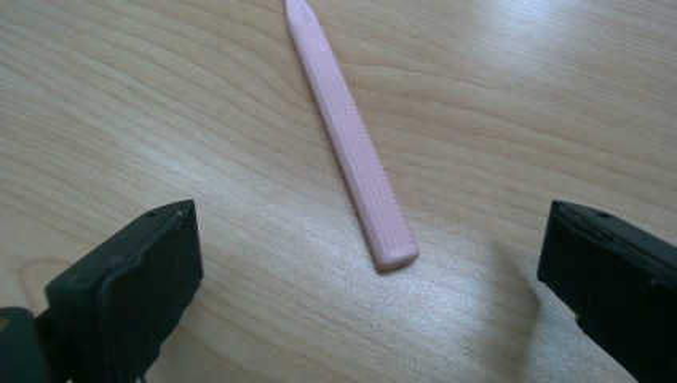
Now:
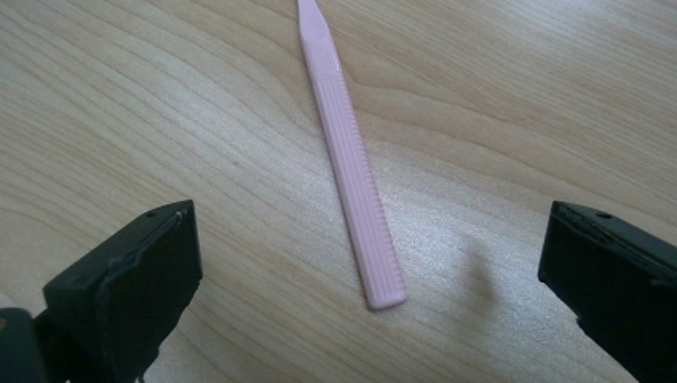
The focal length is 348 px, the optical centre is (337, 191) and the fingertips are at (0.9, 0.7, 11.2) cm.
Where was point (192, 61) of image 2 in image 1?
[180, 50]
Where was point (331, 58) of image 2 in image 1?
[320, 38]
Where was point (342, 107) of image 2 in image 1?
[334, 79]
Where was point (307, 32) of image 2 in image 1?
[295, 17]
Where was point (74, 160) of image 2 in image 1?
[50, 144]
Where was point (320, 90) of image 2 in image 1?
[311, 65]
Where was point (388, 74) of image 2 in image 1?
[376, 54]
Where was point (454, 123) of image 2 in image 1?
[444, 93]
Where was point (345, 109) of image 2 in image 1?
[338, 81]
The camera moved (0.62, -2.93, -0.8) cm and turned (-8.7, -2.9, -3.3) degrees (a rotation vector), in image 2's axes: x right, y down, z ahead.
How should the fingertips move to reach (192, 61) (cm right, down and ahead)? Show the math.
In image 1: (180, 50)
Lens distortion: small
Without the rotation = (180, 50) rotated by (8.7, 2.9, 3.3) degrees = (200, -21)
Disparity in y = -21 - 61 = -82 px
Pixels from centre = -21 - 191 = -212 px
Depth = (focal length * move down - pixels from centre * move ahead) / disparity = (348 * (-2.93) - (-212) * (-0.8)) / (-82) = (-1019.64 - 169.6) / (-82) = -1189.24 / (-82) = 14.5 cm
Right of the camera = (x - centre x) * depth / focal length = (192 - 337) * 14.5 / 348 = -6.0 cm
Down from the camera = (y - centre y) * depth / focal length = (61 - 191) * 14.5 / 348 = -5.4 cm
Offset = (right, down, depth) - fingertips = (-6.0, -5.4, 14.5) - (0.9, 0.7, 11.2) = (-6.9, -6.1, 3.3) cm
Between the fingers? no
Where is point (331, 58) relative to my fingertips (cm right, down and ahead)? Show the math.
In image 1: (320, 38)
Lens distortion: small
Without the rotation = (320, 38) rotated by (8.7, 2.9, 3.3) degrees = (348, -30)
Disparity in y = -30 - 58 = -88 px
Pixels from centre = -30 - 191 = -221 px
Depth = (focal length * move down - pixels from centre * move ahead) / disparity = (348 * (-2.93) - (-221) * (-0.8)) / (-88) = (-1019.64 - 176.8) / (-88) = -1196.44 / (-88) = 13.6 cm
Right of the camera = (x - centre x) * depth / focal length = (331 - 337) * 13.6 / 348 = -0.2 cm
Down from the camera = (y - centre y) * depth / focal length = (58 - 191) * 13.6 / 348 = -5.2 cm
Offset = (right, down, depth) - fingertips = (-0.2, -5.2, 13.6) - (0.9, 0.7, 11.2) = (-1.1, -5.9, 2.4) cm
Between the fingers? no
